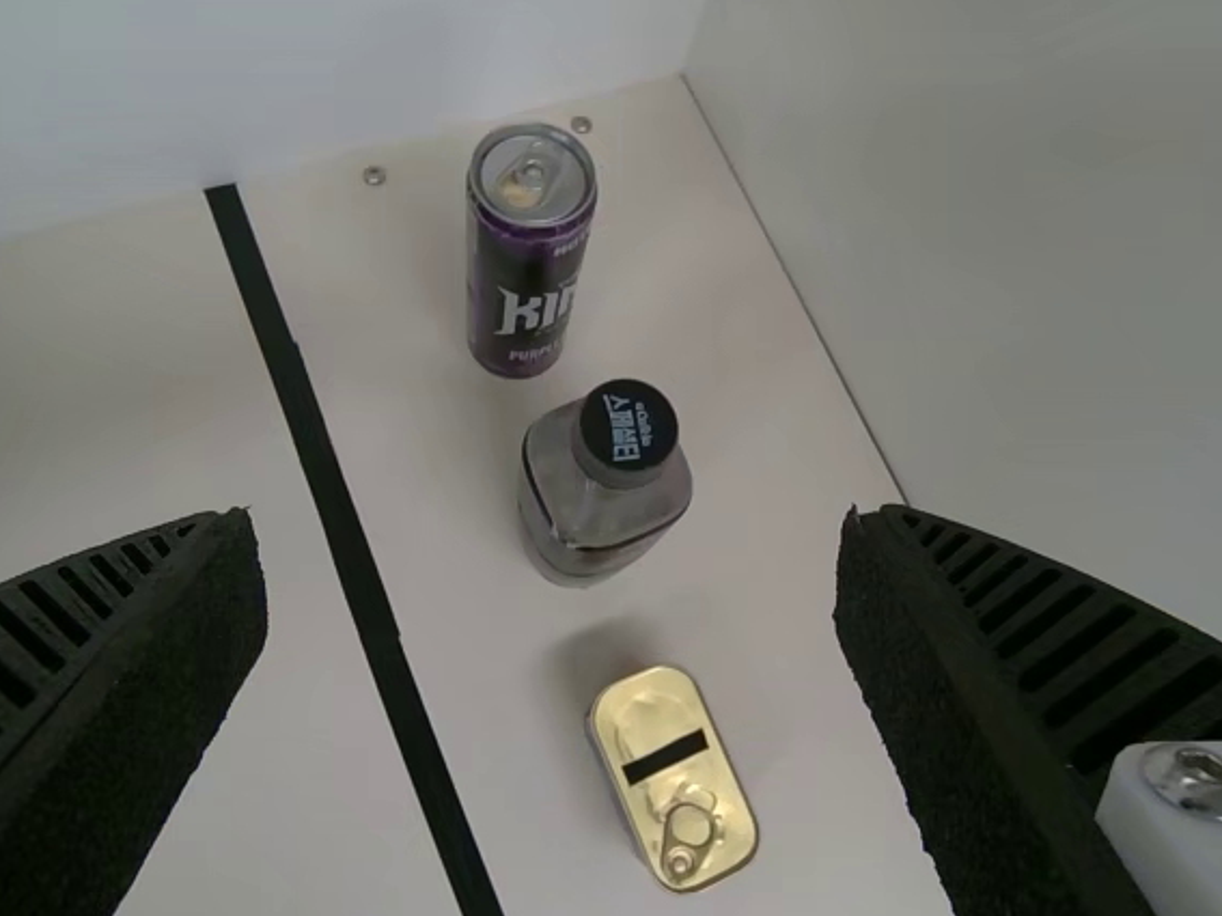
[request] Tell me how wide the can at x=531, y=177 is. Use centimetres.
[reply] 5 cm.
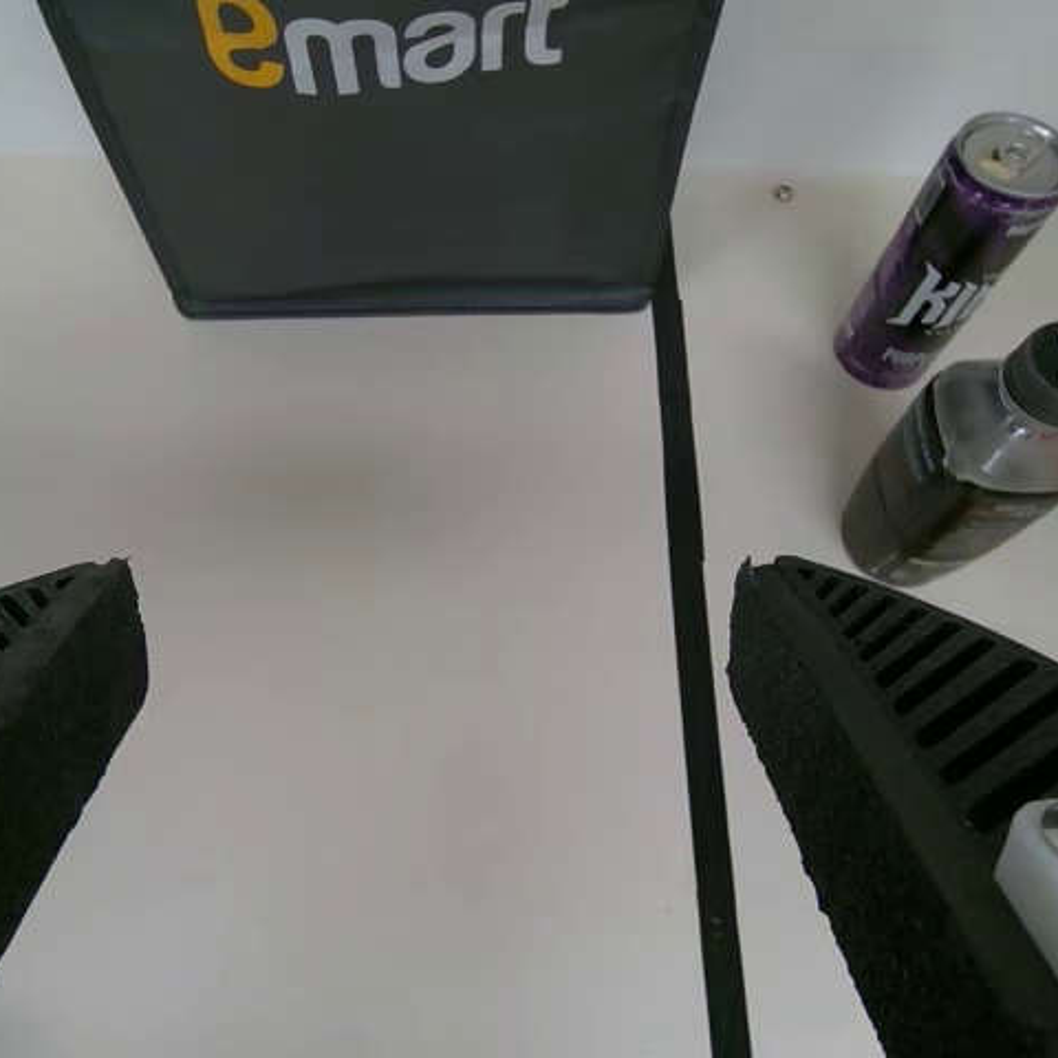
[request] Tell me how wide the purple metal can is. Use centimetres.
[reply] 5 cm.
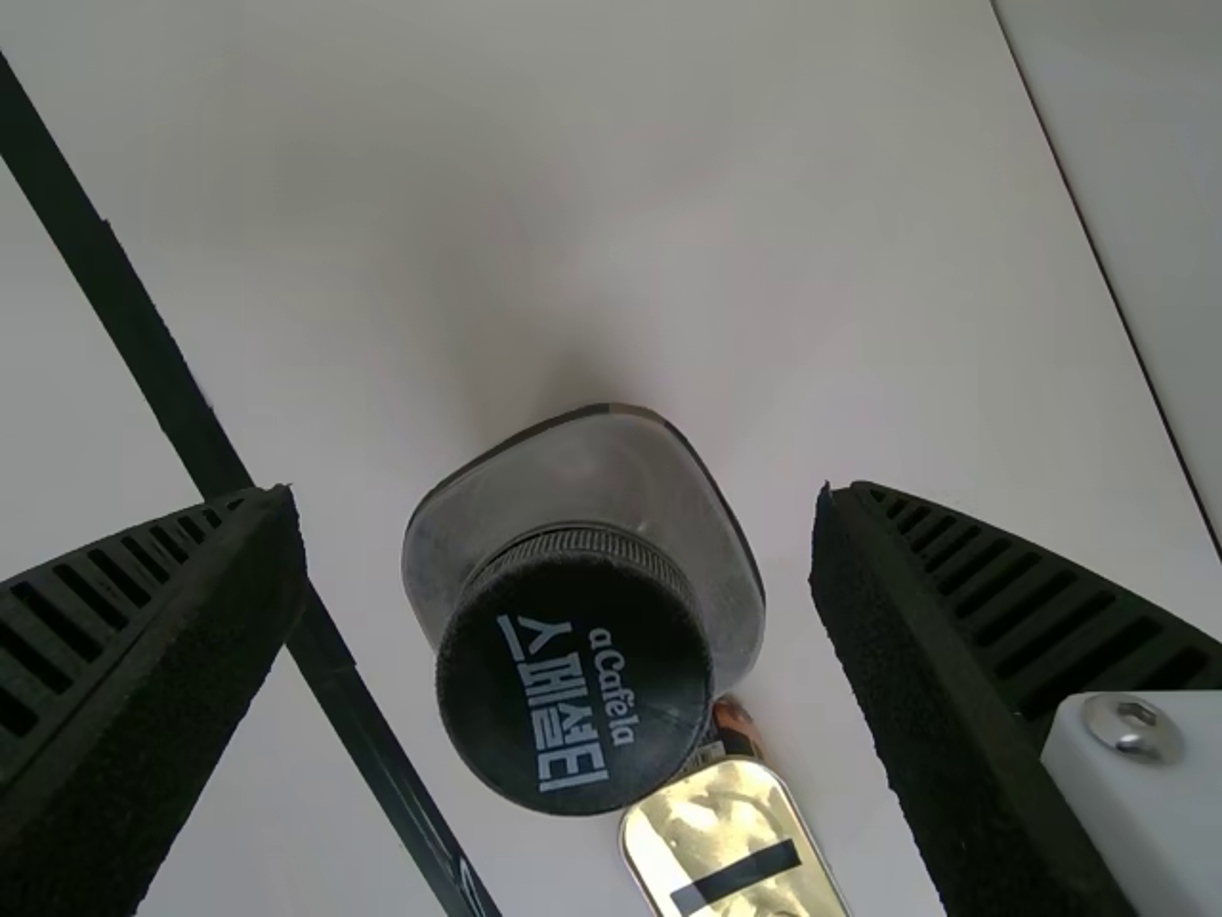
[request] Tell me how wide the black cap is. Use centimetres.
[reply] 4 cm.
